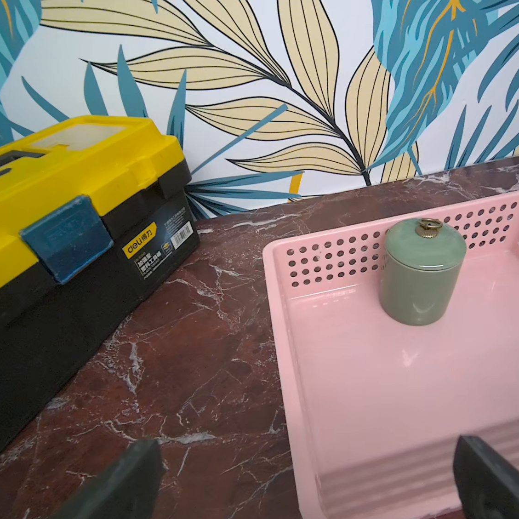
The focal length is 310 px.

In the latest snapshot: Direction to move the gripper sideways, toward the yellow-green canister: right.
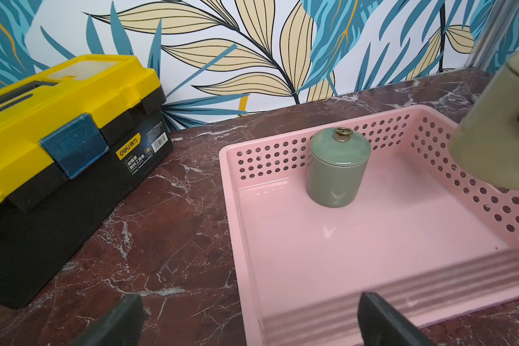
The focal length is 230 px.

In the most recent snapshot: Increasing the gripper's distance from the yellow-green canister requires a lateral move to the left.
